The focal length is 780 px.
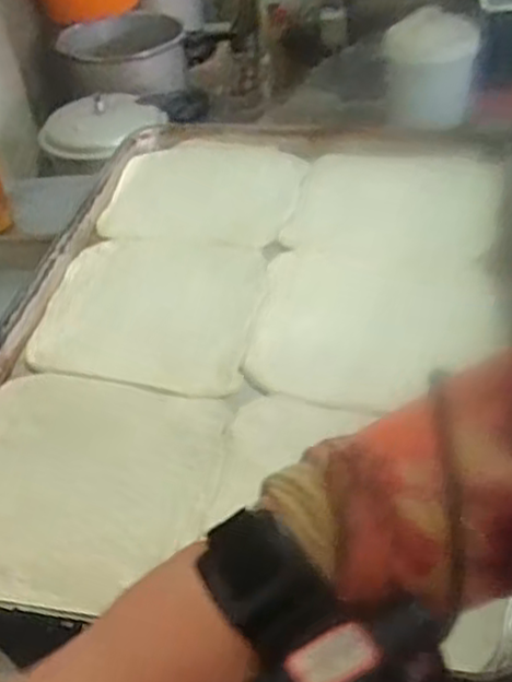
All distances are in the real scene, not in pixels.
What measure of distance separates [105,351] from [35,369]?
0.06 metres

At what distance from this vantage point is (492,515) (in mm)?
285

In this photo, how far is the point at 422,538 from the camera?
27.9 centimetres

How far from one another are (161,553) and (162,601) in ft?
0.66

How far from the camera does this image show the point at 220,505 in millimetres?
502

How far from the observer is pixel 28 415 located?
0.58m

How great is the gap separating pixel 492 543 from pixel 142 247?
513mm

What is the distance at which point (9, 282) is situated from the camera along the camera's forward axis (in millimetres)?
785

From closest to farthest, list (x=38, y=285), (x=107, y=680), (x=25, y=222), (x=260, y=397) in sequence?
(x=107, y=680)
(x=260, y=397)
(x=38, y=285)
(x=25, y=222)

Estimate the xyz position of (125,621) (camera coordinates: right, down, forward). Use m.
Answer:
(-0.048, 0.103, 0.279)

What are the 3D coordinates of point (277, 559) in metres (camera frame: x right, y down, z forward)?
(0.008, 0.080, 0.281)

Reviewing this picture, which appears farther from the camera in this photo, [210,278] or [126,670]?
[210,278]

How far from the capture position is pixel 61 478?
534 mm

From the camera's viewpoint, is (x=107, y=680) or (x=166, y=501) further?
(x=166, y=501)

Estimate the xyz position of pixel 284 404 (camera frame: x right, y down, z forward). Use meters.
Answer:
(0.021, 0.047, 0.565)

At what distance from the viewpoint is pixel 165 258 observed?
721mm

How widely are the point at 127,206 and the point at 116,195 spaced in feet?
0.10

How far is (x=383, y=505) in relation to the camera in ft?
0.92

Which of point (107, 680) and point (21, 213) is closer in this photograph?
point (107, 680)

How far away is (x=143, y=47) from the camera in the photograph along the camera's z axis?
81.71 inches

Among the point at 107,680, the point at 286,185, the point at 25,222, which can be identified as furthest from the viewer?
the point at 25,222

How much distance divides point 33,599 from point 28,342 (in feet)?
0.84

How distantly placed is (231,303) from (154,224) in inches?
5.53
